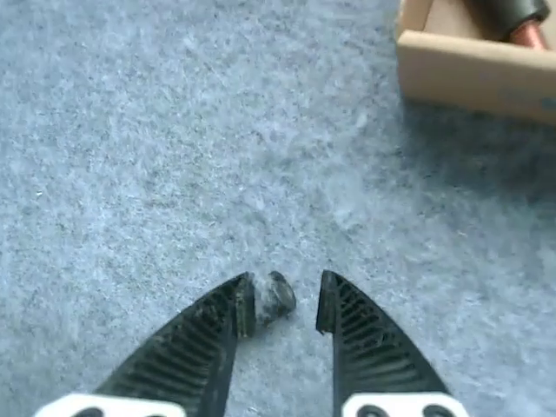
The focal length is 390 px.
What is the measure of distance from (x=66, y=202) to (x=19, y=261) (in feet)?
0.152

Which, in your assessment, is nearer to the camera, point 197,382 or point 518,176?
point 197,382

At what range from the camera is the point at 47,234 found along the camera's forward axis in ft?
0.693

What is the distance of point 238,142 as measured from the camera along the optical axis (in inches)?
6.99

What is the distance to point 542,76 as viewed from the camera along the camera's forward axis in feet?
0.333

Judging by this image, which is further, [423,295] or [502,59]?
[423,295]

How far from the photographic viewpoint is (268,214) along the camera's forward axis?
17.1cm

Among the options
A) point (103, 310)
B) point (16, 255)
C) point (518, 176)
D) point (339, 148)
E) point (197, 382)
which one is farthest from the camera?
point (16, 255)

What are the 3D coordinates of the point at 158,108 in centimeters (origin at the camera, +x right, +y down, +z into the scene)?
(-6.3, -4.9, 19.1)

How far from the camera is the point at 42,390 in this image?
8.24 inches

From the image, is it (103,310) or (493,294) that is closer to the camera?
(493,294)

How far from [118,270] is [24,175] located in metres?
0.082

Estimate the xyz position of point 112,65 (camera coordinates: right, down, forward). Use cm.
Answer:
(-9.0, -7.3, 20.1)

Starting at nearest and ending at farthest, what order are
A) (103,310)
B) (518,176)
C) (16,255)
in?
(518,176), (103,310), (16,255)

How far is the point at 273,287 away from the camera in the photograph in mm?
165

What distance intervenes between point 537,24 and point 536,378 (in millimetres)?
122

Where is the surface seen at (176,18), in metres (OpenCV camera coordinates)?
(-0.054, -0.092, 0.190)

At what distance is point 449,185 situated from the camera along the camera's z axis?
0.149 m

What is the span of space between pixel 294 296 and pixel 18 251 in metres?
0.161

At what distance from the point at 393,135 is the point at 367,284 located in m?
0.061

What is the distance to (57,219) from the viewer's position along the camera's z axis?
20.9 centimetres

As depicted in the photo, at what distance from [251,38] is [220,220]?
8.3cm

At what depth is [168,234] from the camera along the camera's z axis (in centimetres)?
18.7
